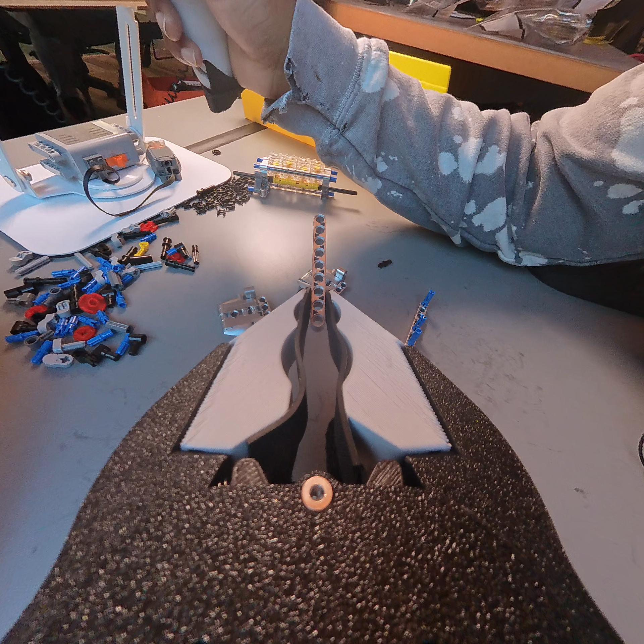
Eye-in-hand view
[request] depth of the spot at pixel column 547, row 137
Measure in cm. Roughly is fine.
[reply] 23cm
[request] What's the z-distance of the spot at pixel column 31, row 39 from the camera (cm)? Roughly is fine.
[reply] 135cm
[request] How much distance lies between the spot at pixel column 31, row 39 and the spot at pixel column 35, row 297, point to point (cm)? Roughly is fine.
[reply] 218cm
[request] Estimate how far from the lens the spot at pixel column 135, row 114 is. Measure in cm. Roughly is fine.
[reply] 32cm
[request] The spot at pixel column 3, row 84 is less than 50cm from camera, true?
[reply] no
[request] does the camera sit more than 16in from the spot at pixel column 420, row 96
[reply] no
